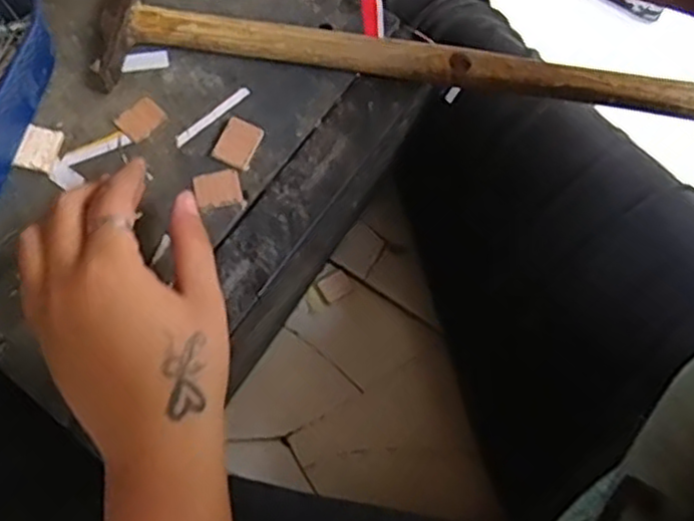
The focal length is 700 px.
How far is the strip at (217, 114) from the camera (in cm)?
38.2
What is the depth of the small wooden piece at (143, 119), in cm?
38.0
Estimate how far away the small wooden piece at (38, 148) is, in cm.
37.1
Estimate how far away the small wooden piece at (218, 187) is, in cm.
36.3
